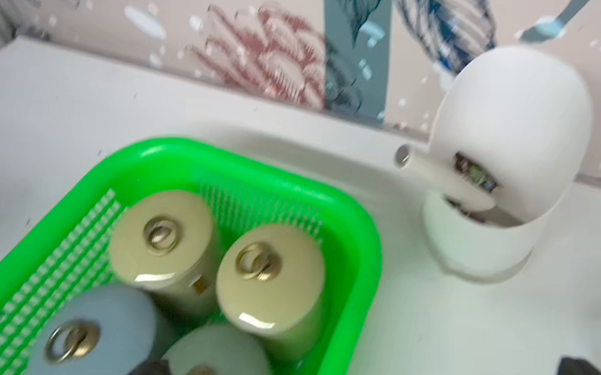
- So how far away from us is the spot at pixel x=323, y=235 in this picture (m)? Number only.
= 0.349
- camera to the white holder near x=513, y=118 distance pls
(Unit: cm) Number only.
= 31.5
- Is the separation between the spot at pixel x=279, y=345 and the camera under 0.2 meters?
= No.
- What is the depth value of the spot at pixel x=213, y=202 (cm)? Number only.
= 40.6
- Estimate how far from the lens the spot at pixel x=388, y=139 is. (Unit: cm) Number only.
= 49.1
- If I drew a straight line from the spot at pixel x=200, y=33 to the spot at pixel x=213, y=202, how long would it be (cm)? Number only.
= 28.0
